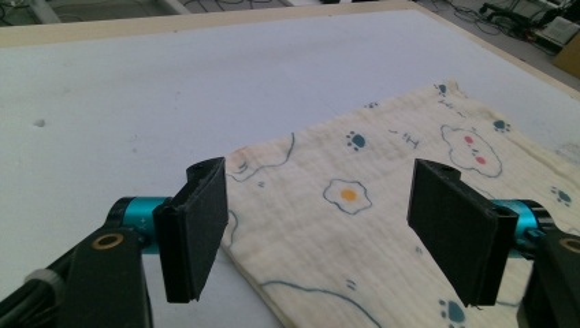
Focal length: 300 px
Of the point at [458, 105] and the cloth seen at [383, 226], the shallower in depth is the cloth seen at [383, 226].
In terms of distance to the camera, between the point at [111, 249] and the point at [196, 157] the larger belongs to the point at [196, 157].
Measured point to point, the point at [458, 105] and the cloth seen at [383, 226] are 18.8 cm apart.
